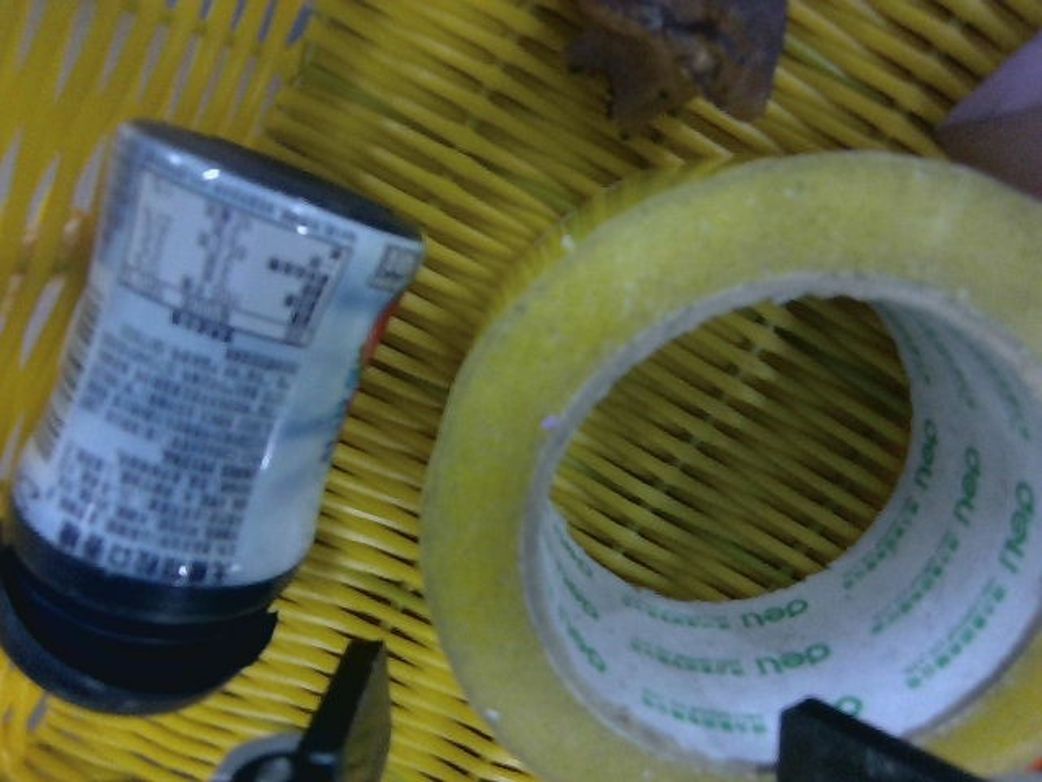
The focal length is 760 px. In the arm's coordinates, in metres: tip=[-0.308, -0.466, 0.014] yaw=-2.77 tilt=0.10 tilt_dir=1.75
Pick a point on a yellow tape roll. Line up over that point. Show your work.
Yellow tape roll: pixel (603, 676)
Going straight down, the gripper lands at: (580, 663)
Gap right in the picture ≈ 0.004 m
Gap up in the picture ≈ 0.010 m
Picture right, in the arm's axes = (cos(yaw), sin(yaw)) = (cos(-2.77), sin(-2.77)) = (-0.932, -0.363)
Picture up, in the arm's axes = (-sin(yaw), cos(yaw)) = (0.363, -0.932)
Move = gap right × picture right + gap up × picture up = 0.004 × (-0.932, -0.363) + 0.010 × (0.363, -0.932) = (0.000, -0.011) m
New position = tip + move = (-0.308, -0.466) + (0.000, -0.011) = (-0.308, -0.477) m
Length of the move = √(0.000² + (-0.011)²) = 0.011 m
Lined up before moving (within 0.02 m)? 0.011 < 0.02, so yes
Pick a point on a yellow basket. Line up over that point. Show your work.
Yellow basket: pixel (443, 106)
Going straight down, the gripper lands at: (580, 663)
Gap right in the picture ≈ -0.024 m
Gap up in the picture ≈ 0.114 m
Picture right, in the arm's axes = (cos(yaw), sin(yaw)) = (cos(-2.77), sin(-2.77)) = (-0.932, -0.363)
Picture up, in the arm's axes = (-sin(yaw), cos(yaw)) = (0.363, -0.932)
Move = gap right × picture right + gap up × picture up = -0.024 × (-0.932, -0.363) + 0.114 × (0.363, -0.932) = (0.064, -0.098) m
New position = tip + move = (-0.308, -0.466) + (0.064, -0.098) = (-0.244, -0.564) m
Length of the move = √(0.064² + (-0.098)²) = 0.117 m
Lined up before moving (within 0.02 m)? 0.117 ≥ 0.02, so no
